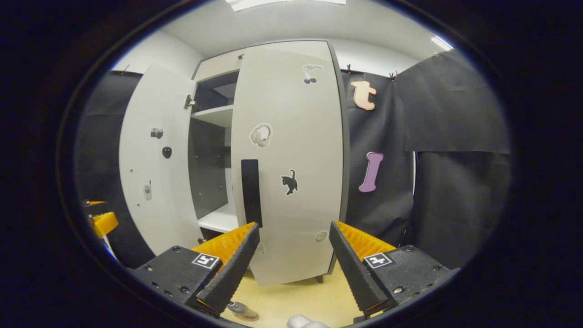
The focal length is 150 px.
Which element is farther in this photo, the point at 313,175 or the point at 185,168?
the point at 185,168

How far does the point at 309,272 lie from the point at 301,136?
19.22 inches

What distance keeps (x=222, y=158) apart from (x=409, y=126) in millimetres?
1215

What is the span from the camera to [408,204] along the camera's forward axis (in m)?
0.838

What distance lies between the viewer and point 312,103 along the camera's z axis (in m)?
0.320

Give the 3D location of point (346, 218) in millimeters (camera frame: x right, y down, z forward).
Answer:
(392, 413, 931)

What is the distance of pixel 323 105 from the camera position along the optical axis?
326mm

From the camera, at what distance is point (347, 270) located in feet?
0.247

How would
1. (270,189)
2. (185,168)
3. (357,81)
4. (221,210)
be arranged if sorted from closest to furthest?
1. (270,189)
2. (185,168)
3. (221,210)
4. (357,81)

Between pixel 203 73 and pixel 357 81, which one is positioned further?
pixel 357 81

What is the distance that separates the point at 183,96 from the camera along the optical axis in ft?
1.064

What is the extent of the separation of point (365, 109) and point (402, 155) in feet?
1.525

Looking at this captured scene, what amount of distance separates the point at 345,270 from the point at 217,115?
57.9cm

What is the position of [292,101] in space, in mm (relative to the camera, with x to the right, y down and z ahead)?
(2, -173, 309)

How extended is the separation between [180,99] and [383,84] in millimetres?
1273

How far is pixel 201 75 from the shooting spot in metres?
0.361

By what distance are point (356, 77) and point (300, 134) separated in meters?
0.972

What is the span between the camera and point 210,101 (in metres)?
0.487

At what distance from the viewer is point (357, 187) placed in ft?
2.956

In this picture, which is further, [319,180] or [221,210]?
[221,210]

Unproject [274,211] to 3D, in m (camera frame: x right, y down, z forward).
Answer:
(-0.040, 0.116, 0.324)

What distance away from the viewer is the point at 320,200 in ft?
1.134

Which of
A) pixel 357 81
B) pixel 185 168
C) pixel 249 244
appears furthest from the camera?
pixel 357 81
